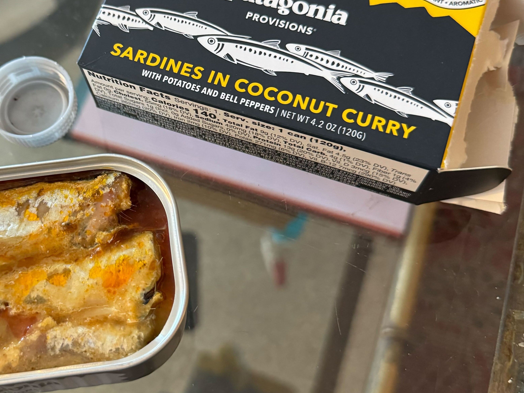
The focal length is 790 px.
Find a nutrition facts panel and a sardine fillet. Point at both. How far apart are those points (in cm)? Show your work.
Nutrition facts panel: at (258, 136), depth ≈ 21.9 cm
Sardine fillet: at (41, 350), depth ≈ 20.7 cm
Offset across the image ≈ 8.1 cm
Depth offset = 21.9 - 20.7 = 1.2 cm
Straight-line distance = √(offset across the image² + depth offset²) = √(8.1² + 1.2²) = 8.2 cm
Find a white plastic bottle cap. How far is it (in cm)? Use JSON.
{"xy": [30, 101], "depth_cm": 25.4}
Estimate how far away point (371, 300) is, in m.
0.234
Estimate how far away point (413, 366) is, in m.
0.228
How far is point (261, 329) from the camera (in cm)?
23.2
